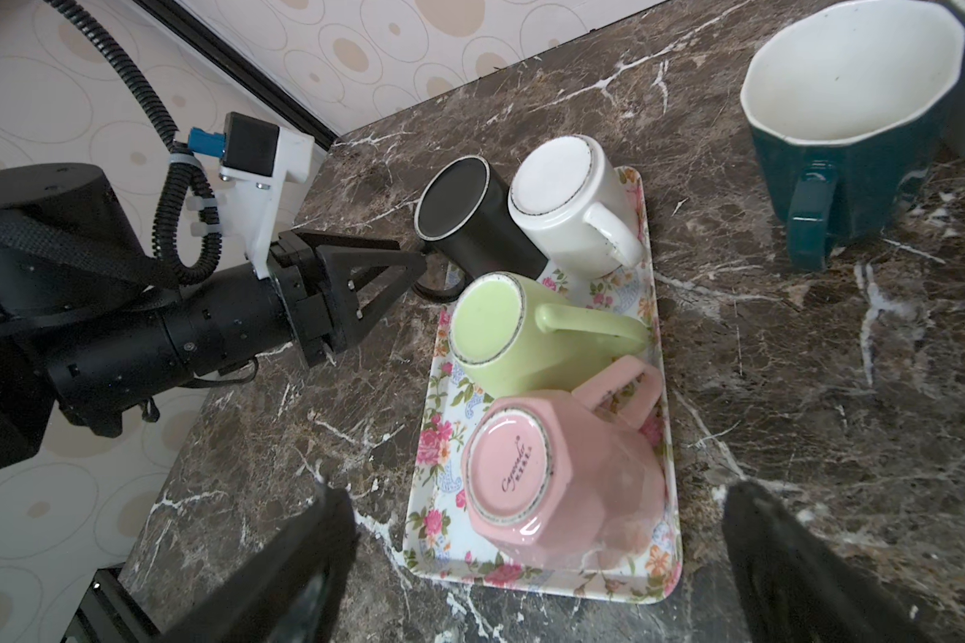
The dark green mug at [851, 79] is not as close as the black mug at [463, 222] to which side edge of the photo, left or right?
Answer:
Left
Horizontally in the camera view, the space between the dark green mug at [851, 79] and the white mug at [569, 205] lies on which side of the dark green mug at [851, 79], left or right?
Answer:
Left
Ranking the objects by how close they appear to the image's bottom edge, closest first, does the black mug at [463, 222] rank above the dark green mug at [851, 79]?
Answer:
Yes
